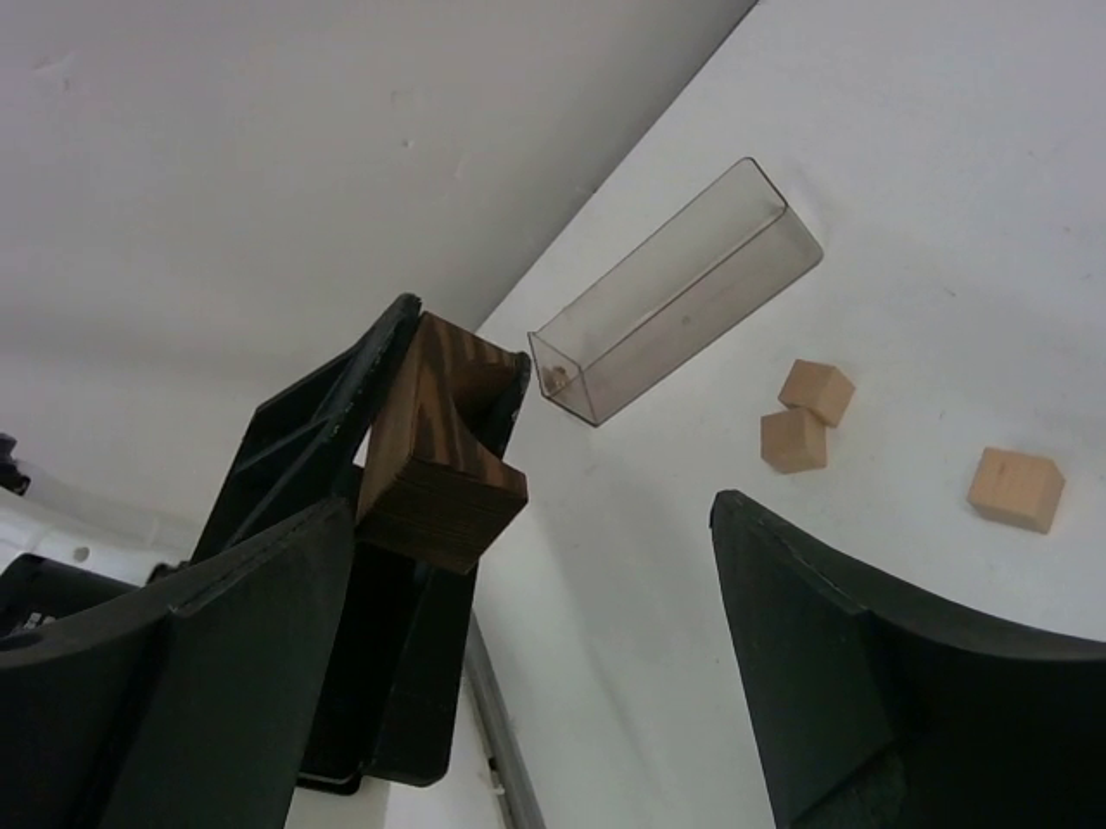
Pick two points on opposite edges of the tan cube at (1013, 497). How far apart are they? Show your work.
Actual size ≈ 3.4 cm
Edges: (1007, 524), (1024, 455)
Apparent size = √((1024 - 1007)² + (524 - 455)²) = 71 px
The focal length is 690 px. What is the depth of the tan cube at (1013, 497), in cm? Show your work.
Depth = focal length · actual size / apparent size = 690 · 3.4 / 71 = 33.0 cm
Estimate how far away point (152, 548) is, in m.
0.337
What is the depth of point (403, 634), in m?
0.195
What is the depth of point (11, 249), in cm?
62.9
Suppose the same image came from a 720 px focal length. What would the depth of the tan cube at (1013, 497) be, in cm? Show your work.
Depth = focal length · actual size / apparent size = 720 · 3.4 / 71 = 34.5 cm
